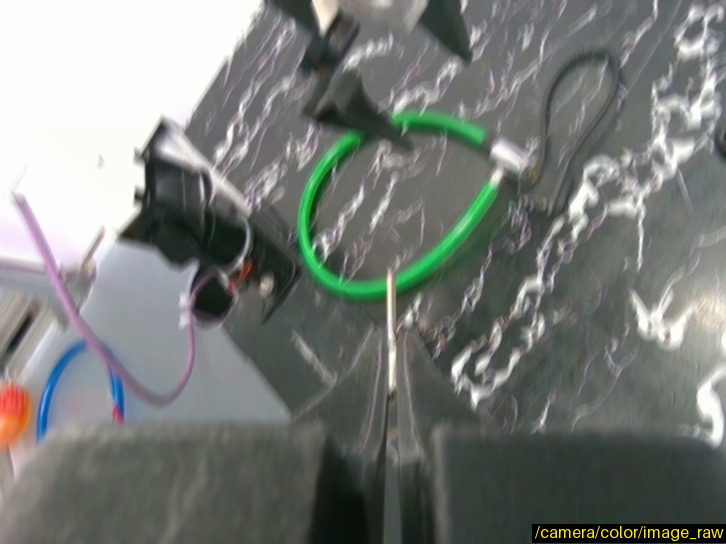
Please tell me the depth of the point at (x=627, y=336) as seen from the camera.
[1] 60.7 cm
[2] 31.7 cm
[2] 31.7 cm

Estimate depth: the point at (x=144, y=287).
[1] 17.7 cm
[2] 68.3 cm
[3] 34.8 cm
[2] 68.3 cm

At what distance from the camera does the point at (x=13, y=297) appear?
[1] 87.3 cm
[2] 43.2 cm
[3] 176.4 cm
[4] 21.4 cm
[1] 87.3 cm

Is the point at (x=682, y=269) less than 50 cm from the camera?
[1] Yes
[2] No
[1] Yes

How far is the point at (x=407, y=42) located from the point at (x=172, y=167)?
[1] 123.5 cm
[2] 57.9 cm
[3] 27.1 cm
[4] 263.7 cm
[3] 27.1 cm

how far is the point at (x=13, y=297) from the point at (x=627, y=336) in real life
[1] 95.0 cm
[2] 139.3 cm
[1] 95.0 cm

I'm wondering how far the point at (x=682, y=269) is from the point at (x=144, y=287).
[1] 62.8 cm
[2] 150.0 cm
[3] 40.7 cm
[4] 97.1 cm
[1] 62.8 cm

